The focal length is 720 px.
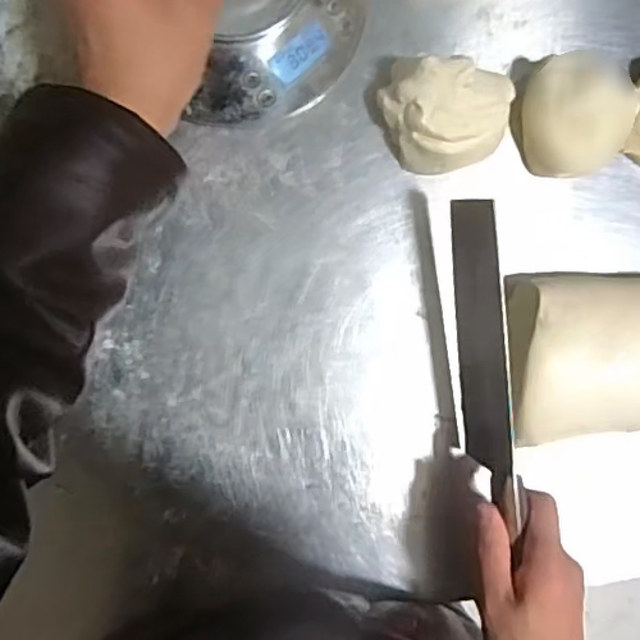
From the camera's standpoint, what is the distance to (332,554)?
0.534m

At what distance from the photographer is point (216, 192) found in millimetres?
526

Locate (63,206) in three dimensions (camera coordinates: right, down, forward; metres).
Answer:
(-0.117, -0.053, 0.346)

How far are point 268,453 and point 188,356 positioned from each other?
0.090 metres

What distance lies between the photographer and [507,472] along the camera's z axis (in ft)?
1.505

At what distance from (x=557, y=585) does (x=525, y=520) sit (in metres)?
0.042

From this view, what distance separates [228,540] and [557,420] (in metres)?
0.248

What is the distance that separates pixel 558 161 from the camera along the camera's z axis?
51.2cm

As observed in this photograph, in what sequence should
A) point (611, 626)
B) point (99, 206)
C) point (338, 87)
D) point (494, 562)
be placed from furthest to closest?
point (611, 626)
point (338, 87)
point (494, 562)
point (99, 206)

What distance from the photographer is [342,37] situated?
502 mm

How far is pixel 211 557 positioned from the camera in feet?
1.760

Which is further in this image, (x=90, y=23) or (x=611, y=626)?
(x=611, y=626)

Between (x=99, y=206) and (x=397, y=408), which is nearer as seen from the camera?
(x=99, y=206)

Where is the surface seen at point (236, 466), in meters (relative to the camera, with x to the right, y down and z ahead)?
(-0.058, 0.104, 0.535)

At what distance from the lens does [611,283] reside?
0.474 m

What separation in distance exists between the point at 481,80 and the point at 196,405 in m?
0.307

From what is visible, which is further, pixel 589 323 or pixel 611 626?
pixel 611 626

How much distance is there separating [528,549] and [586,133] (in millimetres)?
289

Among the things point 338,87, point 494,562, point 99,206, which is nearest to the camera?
point 99,206

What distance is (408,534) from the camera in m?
0.534

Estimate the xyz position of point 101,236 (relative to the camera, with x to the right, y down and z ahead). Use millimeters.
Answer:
(-102, -40, 354)

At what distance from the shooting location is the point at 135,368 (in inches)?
20.84

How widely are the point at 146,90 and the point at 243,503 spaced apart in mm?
301
